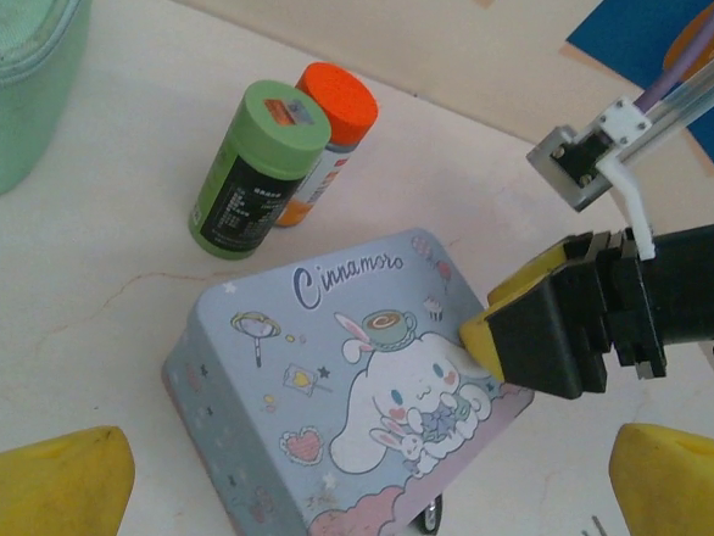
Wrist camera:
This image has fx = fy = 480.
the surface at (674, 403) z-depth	52.1 cm.
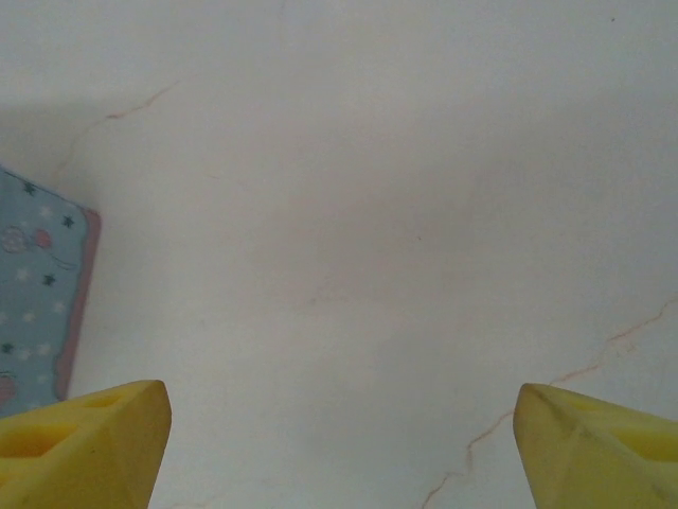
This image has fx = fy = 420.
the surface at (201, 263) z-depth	21.0 cm.
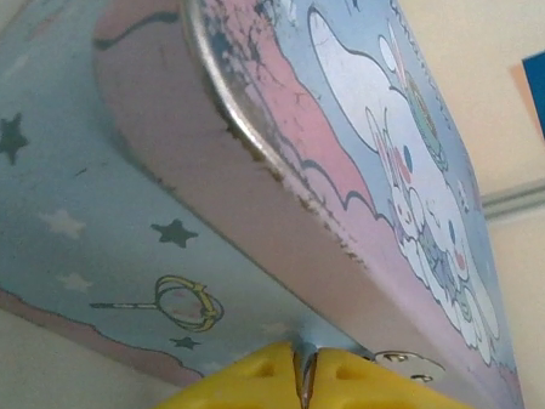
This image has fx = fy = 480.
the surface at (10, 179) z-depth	6.9 cm.
